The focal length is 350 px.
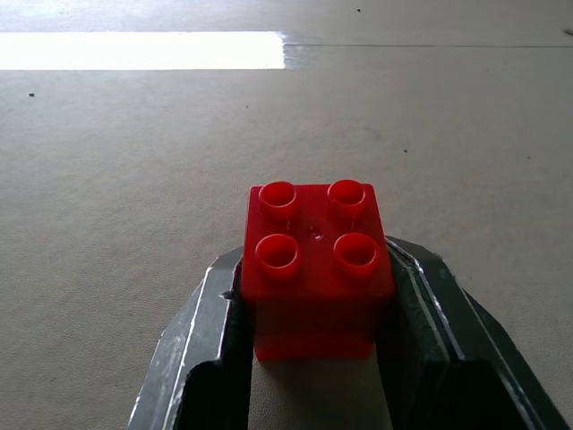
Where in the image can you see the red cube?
[315, 269]

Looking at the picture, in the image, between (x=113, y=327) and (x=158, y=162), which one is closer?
(x=113, y=327)

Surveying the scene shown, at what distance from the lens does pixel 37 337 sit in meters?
0.10

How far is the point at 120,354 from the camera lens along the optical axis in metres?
0.09

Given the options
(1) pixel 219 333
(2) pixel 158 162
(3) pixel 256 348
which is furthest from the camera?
(2) pixel 158 162

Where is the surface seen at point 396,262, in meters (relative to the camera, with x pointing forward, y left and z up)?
(0.075, -0.024, -0.010)

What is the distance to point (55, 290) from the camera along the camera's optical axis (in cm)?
10.5

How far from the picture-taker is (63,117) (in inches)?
6.59

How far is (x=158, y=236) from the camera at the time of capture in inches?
4.62

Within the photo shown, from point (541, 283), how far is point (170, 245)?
0.11 metres

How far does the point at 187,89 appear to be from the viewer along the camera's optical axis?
18.1 centimetres

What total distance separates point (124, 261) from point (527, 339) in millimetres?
118

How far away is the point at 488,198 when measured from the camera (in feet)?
0.41

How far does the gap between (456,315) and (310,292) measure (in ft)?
0.09

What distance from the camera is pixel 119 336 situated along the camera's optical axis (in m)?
0.10

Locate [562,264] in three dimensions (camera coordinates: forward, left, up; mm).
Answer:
(108, -87, -16)

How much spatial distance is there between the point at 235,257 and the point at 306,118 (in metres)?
0.10

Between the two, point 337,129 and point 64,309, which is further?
point 337,129
